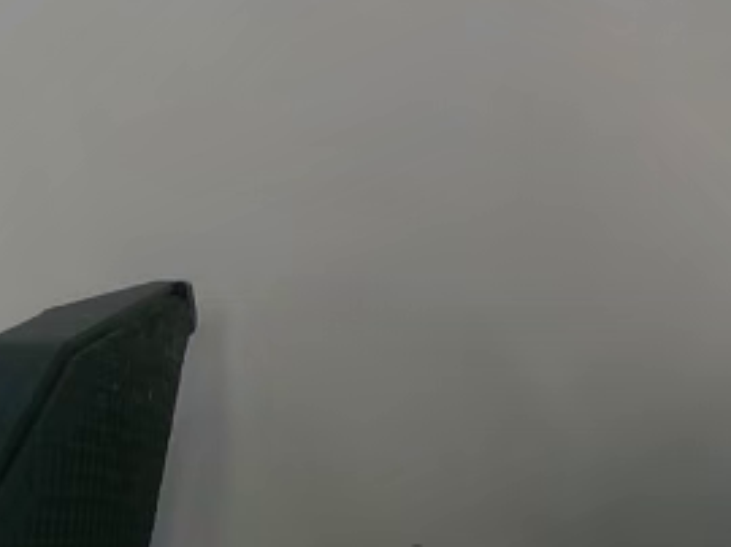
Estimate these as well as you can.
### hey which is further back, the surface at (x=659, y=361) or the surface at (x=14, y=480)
The surface at (x=659, y=361).

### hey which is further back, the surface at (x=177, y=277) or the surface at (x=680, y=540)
The surface at (x=177, y=277).

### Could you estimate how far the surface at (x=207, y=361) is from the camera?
Roughly 4.4 inches.

